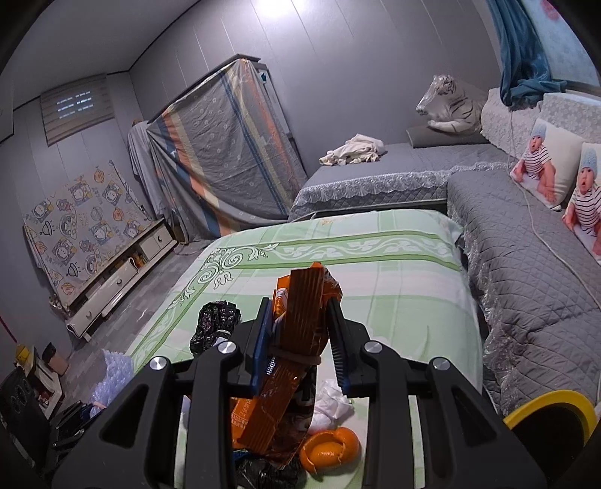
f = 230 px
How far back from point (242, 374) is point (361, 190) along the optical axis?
1225 mm.
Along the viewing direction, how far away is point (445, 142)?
1455 mm.
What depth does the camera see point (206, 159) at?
2047 mm.
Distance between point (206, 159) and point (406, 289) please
2219 mm.
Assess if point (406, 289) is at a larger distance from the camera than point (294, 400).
Yes.
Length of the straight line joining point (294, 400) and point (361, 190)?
1309 mm.
